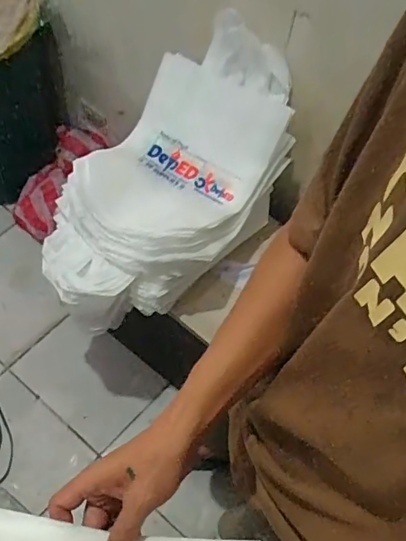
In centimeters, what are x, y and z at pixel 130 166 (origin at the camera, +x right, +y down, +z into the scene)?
(-15.8, -20.5, 108.1)

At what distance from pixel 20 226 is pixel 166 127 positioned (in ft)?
2.571

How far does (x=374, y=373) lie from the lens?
30.8 centimetres

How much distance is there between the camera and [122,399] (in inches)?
53.60

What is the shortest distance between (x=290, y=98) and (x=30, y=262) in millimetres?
962

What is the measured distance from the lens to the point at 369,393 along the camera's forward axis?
12.24 inches

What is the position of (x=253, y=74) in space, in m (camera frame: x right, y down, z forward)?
(0.095, -0.375, 1.100)

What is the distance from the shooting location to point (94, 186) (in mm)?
1032

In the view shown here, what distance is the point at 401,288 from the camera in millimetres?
284

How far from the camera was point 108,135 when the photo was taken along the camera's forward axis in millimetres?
1760

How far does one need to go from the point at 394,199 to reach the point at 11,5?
1.373 metres

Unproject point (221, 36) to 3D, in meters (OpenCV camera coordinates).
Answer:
(0.030, -0.439, 1.083)

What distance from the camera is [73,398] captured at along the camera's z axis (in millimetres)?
1347

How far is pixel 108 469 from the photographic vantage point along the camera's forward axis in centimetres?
35.8

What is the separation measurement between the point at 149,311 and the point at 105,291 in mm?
147

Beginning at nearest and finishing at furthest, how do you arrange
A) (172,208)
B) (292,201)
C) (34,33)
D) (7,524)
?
1. (7,524)
2. (172,208)
3. (292,201)
4. (34,33)

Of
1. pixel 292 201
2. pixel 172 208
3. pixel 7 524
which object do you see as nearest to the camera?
pixel 7 524

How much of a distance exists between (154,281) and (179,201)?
17.7 cm

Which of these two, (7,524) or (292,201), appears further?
(292,201)

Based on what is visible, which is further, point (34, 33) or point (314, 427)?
point (34, 33)

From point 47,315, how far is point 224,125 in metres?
0.754

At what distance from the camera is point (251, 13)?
1.070 m
